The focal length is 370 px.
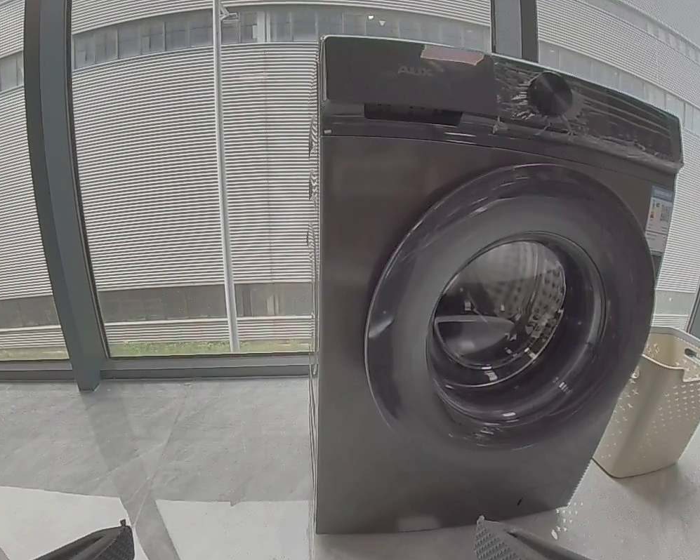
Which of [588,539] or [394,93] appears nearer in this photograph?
[394,93]

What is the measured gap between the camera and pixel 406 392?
523 millimetres

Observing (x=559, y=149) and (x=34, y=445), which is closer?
(x=559, y=149)

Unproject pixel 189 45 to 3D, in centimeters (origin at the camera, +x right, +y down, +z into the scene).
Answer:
(-47.2, -76.0, 100.8)

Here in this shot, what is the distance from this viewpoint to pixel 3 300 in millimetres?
1053

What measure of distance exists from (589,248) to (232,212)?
99.7 centimetres

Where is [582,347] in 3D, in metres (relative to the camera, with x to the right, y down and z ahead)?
(0.395, 0.099, 0.564)

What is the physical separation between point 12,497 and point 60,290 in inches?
25.81

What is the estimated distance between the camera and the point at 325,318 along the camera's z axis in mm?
488

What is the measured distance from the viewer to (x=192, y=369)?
1.193 meters

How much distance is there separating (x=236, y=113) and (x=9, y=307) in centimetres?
114.2

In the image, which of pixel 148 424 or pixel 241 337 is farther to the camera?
pixel 241 337

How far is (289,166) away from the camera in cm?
115.8

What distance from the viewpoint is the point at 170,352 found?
1.244 meters

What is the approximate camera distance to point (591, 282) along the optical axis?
533mm

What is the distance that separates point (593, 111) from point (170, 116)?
111.2 cm

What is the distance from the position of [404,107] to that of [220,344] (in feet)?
3.583

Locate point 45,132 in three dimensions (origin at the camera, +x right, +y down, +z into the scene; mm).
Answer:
(-885, -492, 859)

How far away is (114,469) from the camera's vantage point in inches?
28.46

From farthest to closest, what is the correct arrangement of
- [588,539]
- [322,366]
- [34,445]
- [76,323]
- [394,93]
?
[76,323]
[34,445]
[588,539]
[322,366]
[394,93]

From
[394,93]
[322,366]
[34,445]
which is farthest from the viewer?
[34,445]

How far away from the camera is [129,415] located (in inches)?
37.22

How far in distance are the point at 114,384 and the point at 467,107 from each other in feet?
4.386
